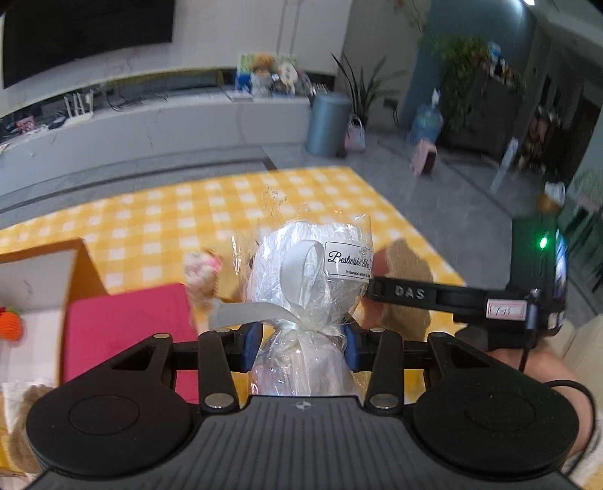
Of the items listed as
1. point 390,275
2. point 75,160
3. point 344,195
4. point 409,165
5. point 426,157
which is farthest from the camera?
point 409,165

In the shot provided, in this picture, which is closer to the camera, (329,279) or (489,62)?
(329,279)

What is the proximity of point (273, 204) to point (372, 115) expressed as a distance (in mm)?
2075

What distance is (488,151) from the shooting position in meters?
2.64

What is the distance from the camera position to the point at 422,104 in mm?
2184

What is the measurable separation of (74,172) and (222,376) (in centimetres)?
187.2

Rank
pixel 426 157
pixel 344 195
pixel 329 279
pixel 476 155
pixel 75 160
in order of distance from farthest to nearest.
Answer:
pixel 476 155, pixel 426 157, pixel 75 160, pixel 344 195, pixel 329 279

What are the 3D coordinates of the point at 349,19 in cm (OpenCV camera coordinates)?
(33.2, -167.6, 147.8)

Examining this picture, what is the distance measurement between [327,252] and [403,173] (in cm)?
184.6

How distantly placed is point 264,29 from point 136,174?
119.9cm

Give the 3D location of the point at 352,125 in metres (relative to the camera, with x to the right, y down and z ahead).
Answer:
(0.335, -0.868, 1.754)

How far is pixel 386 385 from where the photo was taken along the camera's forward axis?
0.07 m

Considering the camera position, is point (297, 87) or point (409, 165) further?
point (409, 165)

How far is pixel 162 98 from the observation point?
1420 millimetres

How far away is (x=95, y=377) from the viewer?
0.06 m

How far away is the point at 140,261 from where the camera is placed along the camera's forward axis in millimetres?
376

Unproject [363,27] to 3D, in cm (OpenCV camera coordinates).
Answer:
(44.7, -167.6, 154.9)

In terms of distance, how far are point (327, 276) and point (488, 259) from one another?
145.1 cm

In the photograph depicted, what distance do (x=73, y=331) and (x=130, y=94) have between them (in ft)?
5.94

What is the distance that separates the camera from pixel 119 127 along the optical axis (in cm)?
122.4

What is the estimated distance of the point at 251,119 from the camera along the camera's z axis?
1562 mm

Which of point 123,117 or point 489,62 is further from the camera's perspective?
point 489,62

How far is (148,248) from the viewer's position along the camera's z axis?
1.296 feet
